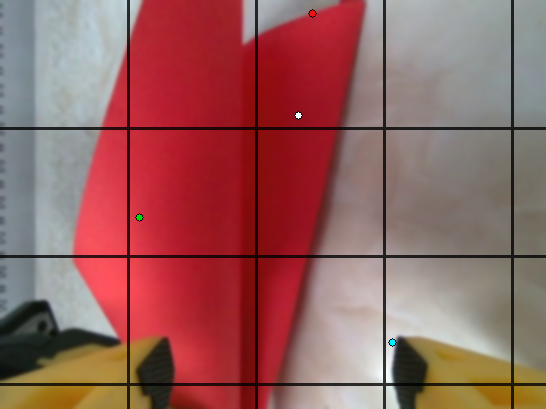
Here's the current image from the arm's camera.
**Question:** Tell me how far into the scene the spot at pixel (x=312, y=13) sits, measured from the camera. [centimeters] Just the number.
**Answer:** 13.6

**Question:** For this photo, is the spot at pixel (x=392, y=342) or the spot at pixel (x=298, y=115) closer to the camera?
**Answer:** spot at pixel (x=392, y=342)

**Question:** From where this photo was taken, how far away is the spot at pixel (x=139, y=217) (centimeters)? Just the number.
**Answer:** 11.4

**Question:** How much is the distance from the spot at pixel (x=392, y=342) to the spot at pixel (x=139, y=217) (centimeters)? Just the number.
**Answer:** 9.0

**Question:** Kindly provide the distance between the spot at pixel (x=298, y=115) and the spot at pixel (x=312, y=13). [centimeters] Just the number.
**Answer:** 3.7

